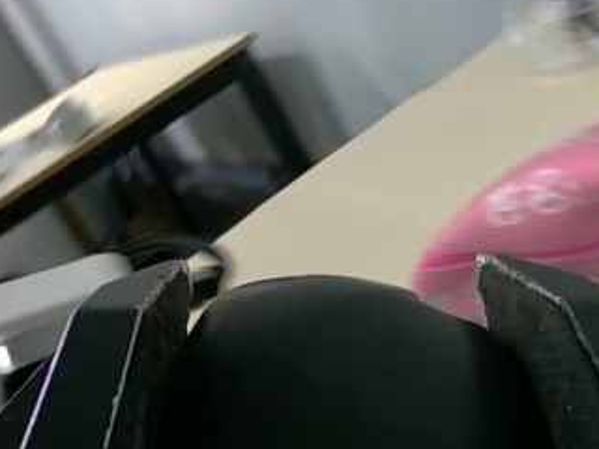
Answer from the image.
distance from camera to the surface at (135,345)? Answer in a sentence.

The range from the camera to the surface at (135,345) is 7.0 centimeters.

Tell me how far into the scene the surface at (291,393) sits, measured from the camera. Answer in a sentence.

The estimated depth of the surface at (291,393) from the camera is 7.1 centimeters.

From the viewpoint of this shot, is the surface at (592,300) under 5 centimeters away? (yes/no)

No.

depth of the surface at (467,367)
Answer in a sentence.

The surface at (467,367) sits 7.6 centimeters from the camera.

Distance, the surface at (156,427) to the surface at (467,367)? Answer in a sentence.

Going straight from the surface at (156,427) to the surface at (467,367) covers 3.2 centimeters.

